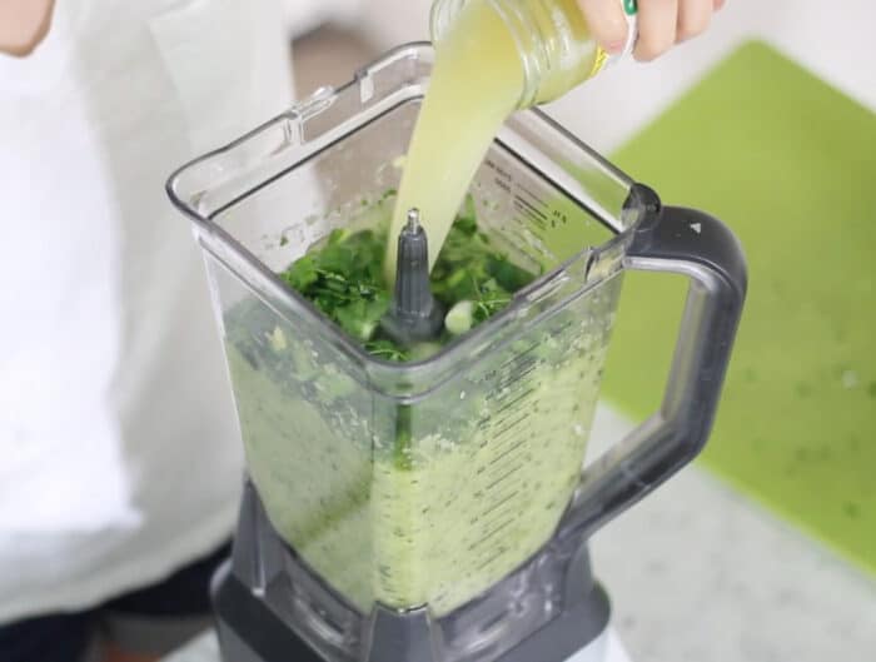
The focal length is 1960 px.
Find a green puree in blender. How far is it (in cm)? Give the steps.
Position in the image: (428, 451)
Opposite edges: (225, 315), (560, 514)
Apparent size = √((560 − 225)² + (514 − 315)²) = 390 px
Real size ≈ 17.4 cm
Depth = focal length × real size / apparent size = 1960 × 17.4 / 390 = 87.4 cm
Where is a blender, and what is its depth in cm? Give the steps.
Position in the image: (453, 424)
Opposite edges: (413, 660), (428, 49)
Apparent size = √((428 − 413)² + (660 − 49)²) = 611 px
Real size ≈ 27.9 cm
Depth = focal length × real size / apparent size = 1960 × 27.9 / 611 = 89.5 cm
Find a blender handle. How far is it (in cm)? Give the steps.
Position in the image: (688, 362)
Opposite edges: (588, 534), (711, 217)
Apparent size = √((711 − 588)² + (534 − 217)²) = 340 px
Real size ≈ 15.8 cm
Depth = focal length × real size / apparent size = 1960 × 15.8 / 340 = 91.1 cm
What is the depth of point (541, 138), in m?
0.892
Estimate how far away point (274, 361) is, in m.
0.862
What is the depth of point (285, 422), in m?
0.884
